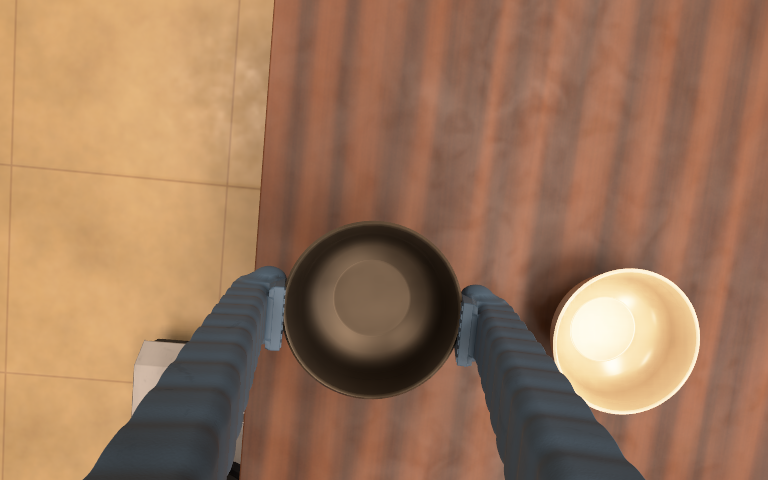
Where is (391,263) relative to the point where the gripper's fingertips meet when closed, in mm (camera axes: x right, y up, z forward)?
(13, 32, 13)

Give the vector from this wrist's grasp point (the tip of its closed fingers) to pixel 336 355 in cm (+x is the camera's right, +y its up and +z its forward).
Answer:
(-2.4, -2.9, 0.6)

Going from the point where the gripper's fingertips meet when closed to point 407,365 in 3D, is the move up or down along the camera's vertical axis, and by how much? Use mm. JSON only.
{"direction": "down", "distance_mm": 34}

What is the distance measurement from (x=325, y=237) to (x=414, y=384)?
106 millimetres

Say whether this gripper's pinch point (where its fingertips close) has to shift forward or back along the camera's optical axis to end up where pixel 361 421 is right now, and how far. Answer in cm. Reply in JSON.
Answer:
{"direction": "forward", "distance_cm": 8.0}

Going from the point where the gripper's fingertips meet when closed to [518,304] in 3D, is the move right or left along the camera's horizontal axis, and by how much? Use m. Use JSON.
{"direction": "right", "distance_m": 0.119}

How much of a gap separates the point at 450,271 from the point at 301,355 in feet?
0.34

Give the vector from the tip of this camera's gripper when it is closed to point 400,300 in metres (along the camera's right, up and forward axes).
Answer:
(0.020, 0.006, 0.016)

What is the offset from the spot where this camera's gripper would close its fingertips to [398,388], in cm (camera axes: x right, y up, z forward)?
(1.7, -4.4, -1.6)

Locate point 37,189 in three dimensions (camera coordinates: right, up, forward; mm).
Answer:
(-897, 131, 1182)

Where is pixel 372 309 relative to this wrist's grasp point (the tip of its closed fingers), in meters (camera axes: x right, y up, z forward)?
(0.000, 0.000, 0.016)

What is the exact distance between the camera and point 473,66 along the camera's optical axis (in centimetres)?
35.7

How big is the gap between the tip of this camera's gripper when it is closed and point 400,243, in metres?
0.05

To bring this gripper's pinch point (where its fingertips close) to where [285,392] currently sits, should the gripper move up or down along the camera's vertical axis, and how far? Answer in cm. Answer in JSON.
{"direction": "down", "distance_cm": 7.7}

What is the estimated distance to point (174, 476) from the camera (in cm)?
8.6

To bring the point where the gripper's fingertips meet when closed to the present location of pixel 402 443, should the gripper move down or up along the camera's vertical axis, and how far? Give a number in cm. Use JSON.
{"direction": "down", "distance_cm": 12.2}

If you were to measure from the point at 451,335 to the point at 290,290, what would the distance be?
10.3 centimetres

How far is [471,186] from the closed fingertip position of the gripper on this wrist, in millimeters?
137

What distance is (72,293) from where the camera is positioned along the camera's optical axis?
1207mm

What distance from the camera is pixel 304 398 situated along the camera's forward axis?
376 mm
